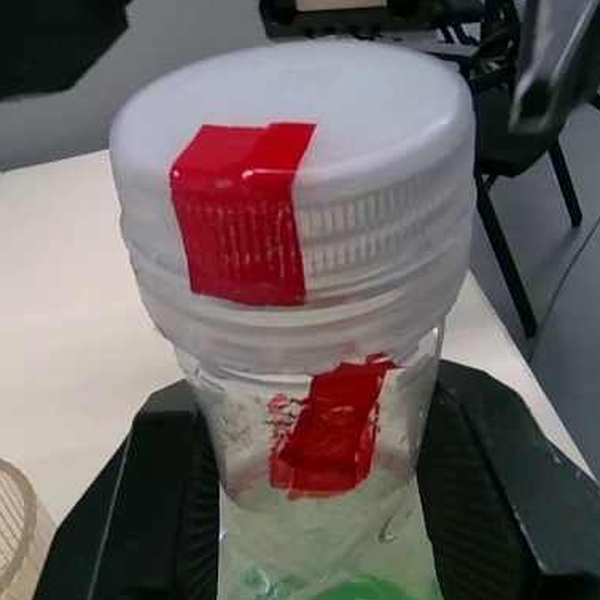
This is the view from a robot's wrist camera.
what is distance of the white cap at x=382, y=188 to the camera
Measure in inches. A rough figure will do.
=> 2 inches
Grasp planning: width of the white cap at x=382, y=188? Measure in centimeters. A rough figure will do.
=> 3 centimeters
